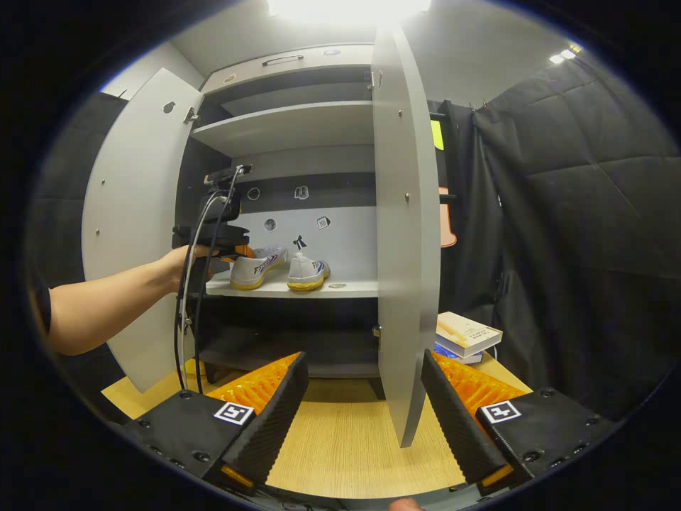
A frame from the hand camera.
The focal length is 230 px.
Between the spot at pixel (x=438, y=363) and the shelf at (x=350, y=288), the more distant from the lens is the shelf at (x=350, y=288).
Between the spot at pixel (x=495, y=182) and the spot at pixel (x=188, y=355), the more distant from the lens is the spot at pixel (x=495, y=182).
Between the spot at pixel (x=449, y=248) and the spot at pixel (x=270, y=128), the more distant from the lens is the spot at pixel (x=449, y=248).
As far as I can tell, the spot at pixel (x=537, y=240) is 61.7 cm from the camera.
The camera sees the spot at pixel (x=528, y=155) at a depth of 56.5 cm.
The direct distance between the spot at pixel (x=438, y=363) and the shelf at (x=350, y=288) works out to 31.5 cm.
The segment joining the spot at pixel (x=188, y=355) and the spot at pixel (x=528, y=155) has a length of 130.9 cm.
